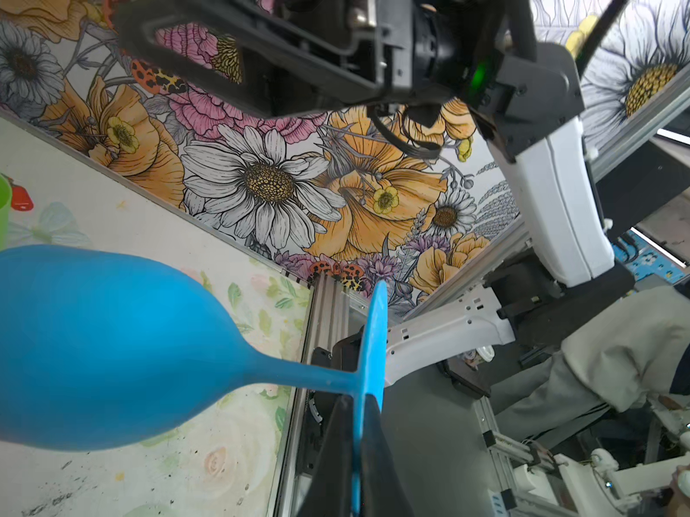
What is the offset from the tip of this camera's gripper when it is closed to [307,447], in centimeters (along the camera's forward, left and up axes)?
(35.0, 5.9, -21.8)

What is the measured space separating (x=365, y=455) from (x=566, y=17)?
659mm

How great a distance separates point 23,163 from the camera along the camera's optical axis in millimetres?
480

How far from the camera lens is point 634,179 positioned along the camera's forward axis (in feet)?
1.95

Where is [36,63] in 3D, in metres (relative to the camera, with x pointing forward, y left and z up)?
(0.535, 0.548, 0.327)

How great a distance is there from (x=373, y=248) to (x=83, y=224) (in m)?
0.54

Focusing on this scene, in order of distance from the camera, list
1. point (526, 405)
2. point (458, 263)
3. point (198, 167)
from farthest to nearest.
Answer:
point (526, 405) > point (458, 263) > point (198, 167)

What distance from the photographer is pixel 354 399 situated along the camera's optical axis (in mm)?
91

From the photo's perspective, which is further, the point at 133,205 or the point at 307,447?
the point at 133,205

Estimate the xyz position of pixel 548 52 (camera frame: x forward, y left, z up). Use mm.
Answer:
(183, -135, 128)

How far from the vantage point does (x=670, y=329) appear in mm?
1147

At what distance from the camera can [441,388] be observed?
0.74 meters

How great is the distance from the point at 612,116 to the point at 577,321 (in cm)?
46.2

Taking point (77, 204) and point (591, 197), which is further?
point (77, 204)

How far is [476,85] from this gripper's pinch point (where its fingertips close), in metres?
0.21

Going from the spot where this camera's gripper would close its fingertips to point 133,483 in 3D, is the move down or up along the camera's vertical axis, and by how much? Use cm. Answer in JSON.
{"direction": "down", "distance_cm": 17.6}

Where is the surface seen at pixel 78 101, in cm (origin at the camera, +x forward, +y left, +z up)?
(56.5, 50.1, 27.9)

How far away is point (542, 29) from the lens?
0.46m

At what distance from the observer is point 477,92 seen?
194 millimetres

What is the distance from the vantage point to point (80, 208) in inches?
19.16

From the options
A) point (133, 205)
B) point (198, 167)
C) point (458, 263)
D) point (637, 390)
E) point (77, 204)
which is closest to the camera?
point (77, 204)

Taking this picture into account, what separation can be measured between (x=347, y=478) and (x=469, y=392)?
847 millimetres

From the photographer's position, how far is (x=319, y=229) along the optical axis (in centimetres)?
69.4

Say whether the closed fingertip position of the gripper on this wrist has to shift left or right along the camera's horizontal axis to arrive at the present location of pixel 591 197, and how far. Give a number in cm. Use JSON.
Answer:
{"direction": "right", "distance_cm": 21.0}

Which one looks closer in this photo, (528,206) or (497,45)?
(497,45)

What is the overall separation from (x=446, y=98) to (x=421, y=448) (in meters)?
0.61

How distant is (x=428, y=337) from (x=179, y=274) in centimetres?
30.9
